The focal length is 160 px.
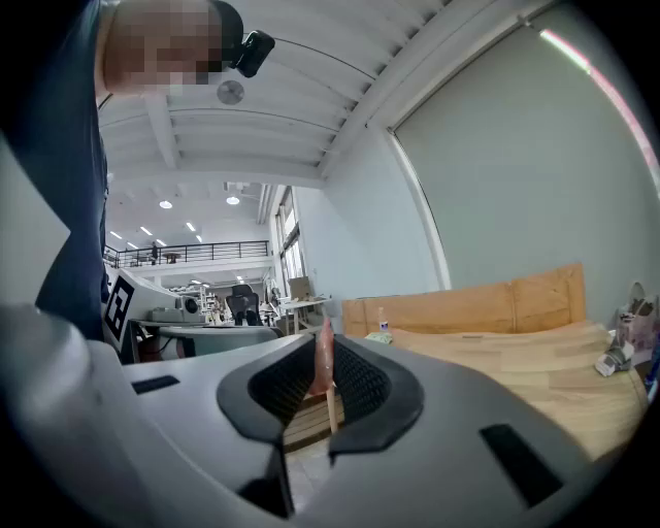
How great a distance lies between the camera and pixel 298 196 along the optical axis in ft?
11.05

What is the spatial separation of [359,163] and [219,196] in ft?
21.39

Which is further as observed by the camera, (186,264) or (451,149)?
(186,264)

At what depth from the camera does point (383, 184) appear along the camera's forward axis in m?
1.32

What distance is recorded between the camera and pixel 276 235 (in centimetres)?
668.1

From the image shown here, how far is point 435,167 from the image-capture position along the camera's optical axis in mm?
1009

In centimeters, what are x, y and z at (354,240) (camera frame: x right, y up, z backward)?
(30.3, 23.3, -178.6)

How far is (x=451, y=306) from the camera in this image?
82.9 cm

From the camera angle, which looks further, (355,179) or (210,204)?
(210,204)

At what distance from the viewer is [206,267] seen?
615.1 cm

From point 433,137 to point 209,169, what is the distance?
94.92 inches

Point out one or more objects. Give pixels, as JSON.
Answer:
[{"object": "pink shrimp", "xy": [320, 361]}]

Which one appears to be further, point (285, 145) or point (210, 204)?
point (210, 204)

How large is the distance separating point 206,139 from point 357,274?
2.48 metres

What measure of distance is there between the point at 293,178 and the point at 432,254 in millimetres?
1975

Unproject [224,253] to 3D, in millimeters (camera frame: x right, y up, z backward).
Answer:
(-4865, 358, -6536)

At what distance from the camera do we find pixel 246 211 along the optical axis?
670.6cm

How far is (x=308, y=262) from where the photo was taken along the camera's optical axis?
308.4 centimetres
